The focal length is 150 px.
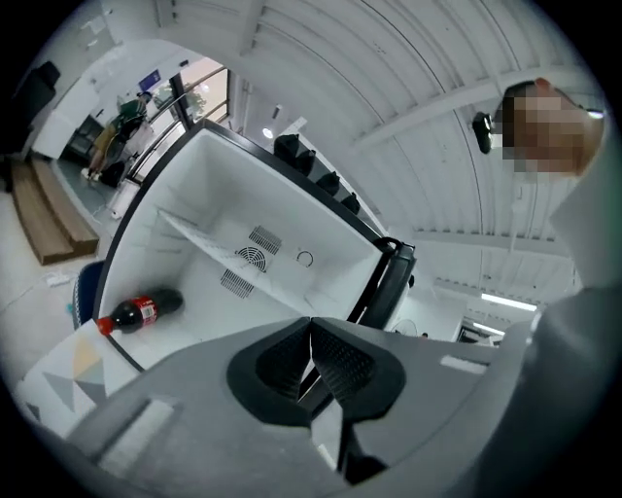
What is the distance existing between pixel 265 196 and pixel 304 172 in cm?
69.8

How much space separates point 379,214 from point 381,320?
2623 mm

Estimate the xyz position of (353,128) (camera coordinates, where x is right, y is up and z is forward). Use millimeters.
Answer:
(552, 1485, 1532)

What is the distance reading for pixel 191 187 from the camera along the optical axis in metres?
0.239

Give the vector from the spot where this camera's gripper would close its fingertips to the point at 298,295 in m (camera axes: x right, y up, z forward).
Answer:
(-0.039, -0.087, 0.288)

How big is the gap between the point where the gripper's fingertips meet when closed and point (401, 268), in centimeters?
16.0

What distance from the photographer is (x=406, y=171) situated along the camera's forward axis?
165.1 centimetres

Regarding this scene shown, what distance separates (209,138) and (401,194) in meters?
2.541

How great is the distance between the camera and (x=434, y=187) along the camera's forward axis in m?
1.561

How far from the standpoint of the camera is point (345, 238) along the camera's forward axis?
0.842ft

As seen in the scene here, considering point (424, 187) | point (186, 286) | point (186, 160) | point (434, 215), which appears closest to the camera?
point (186, 160)

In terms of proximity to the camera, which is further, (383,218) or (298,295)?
(383,218)

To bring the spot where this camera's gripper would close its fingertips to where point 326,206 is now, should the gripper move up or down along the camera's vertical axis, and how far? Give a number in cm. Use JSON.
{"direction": "up", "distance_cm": 11.3}

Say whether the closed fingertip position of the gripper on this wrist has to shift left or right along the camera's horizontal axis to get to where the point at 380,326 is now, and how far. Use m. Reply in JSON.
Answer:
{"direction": "right", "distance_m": 0.091}

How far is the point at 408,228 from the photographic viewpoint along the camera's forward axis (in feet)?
8.453

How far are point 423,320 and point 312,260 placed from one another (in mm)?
5509

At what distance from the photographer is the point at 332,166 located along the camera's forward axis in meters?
0.996

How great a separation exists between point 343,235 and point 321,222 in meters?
0.046

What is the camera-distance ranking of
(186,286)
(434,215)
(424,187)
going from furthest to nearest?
(434,215), (424,187), (186,286)

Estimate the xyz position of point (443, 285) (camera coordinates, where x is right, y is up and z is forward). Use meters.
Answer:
(3.728, -1.120, 3.164)

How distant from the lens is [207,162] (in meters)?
0.230

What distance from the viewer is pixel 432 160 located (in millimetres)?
1276

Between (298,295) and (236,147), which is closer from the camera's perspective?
(236,147)

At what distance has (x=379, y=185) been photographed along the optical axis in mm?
2099

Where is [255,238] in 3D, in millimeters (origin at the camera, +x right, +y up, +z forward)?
(-152, 18, 391)

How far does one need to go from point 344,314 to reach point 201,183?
38.0 cm

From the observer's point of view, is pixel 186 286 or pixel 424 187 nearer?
pixel 186 286
